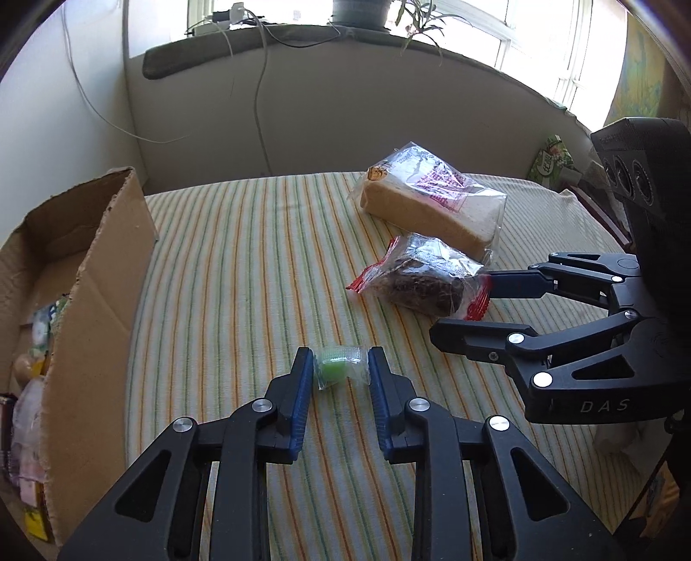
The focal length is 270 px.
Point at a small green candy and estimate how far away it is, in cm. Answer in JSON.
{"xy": [333, 372], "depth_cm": 11.7}
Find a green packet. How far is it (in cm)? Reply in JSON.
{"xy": [550, 158], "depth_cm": 60.7}
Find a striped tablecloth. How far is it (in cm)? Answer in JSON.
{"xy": [241, 268], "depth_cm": 16.5}
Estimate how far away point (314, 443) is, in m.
0.105
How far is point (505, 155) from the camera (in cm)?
65.3
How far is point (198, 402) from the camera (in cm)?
10.8
